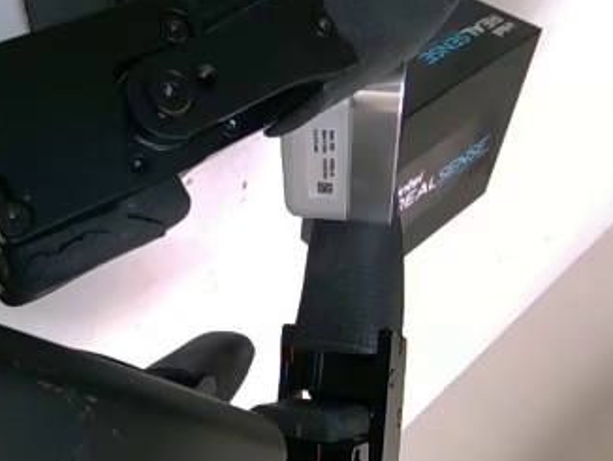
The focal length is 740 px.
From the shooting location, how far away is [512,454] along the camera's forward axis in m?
0.81

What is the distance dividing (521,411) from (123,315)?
2.171ft

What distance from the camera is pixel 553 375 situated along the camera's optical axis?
33.68 inches

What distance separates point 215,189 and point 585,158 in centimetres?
47.7

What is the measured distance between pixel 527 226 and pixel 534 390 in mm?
277

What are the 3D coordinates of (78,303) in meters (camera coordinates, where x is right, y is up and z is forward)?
(-0.076, -0.024, 0.239)

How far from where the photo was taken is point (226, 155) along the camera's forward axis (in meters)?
0.26

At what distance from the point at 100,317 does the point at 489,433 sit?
2.118ft

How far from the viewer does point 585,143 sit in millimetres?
623

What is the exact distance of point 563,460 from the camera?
818mm

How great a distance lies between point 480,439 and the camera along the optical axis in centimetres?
80.6

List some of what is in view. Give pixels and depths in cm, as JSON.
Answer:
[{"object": "lid", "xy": [463, 102], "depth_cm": 29.0}]

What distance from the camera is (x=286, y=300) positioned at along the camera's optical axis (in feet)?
1.17

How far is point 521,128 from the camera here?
485 mm

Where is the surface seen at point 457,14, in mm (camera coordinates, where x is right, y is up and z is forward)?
(61, 88, 308)
